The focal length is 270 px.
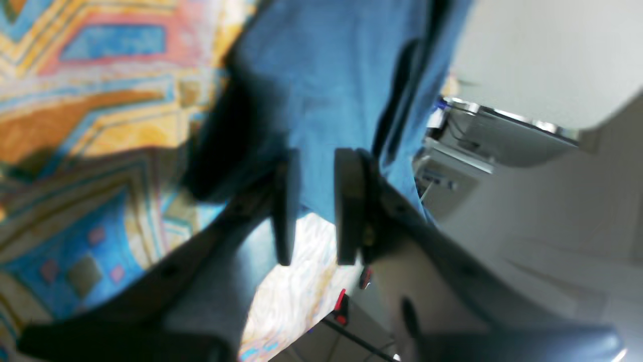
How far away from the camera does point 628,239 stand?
1.975 meters

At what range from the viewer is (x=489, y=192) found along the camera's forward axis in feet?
7.194

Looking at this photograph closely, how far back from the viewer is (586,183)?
6.917ft

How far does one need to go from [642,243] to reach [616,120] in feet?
3.194

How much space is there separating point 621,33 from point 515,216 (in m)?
1.894

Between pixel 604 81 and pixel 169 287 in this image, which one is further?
pixel 604 81

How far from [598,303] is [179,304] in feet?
9.282

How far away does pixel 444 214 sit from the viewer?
2219mm

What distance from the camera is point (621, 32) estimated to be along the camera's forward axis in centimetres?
55.0

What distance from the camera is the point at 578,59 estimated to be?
644mm

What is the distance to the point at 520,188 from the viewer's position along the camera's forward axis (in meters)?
2.167

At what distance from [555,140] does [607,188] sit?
1587mm

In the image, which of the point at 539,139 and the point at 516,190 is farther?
the point at 516,190

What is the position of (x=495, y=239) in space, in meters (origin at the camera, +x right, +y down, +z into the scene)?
(1.324, 0.429, 2.125)

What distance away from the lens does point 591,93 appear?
0.697 meters

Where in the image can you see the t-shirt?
(326, 75)

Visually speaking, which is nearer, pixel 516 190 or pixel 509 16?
pixel 509 16

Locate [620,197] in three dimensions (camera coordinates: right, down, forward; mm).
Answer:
(2259, 101, 2053)
